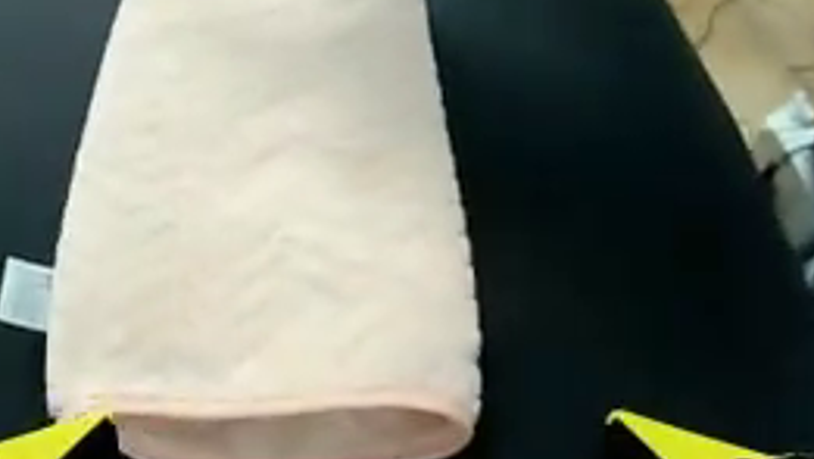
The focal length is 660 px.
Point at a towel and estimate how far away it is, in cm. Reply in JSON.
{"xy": [266, 291], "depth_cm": 25.2}
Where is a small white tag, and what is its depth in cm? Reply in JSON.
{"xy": [29, 282], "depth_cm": 26.4}
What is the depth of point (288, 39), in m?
0.345
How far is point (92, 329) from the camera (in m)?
0.236
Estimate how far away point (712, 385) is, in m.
0.278
